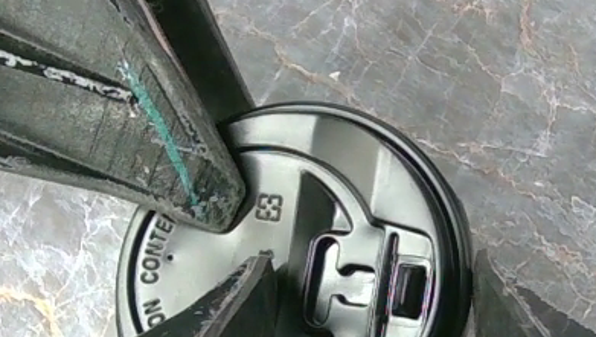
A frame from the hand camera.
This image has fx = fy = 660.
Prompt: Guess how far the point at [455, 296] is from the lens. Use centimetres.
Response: 14.1

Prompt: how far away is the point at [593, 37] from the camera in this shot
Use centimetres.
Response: 27.6

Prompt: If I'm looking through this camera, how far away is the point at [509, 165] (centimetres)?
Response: 26.6

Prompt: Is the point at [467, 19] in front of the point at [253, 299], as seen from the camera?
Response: no

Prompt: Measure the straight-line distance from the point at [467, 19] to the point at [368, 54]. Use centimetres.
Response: 4.8

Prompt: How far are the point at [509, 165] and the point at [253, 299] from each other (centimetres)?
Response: 17.5

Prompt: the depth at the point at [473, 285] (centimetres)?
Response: 14.3

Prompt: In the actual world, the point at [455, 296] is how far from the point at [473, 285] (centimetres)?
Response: 0.6

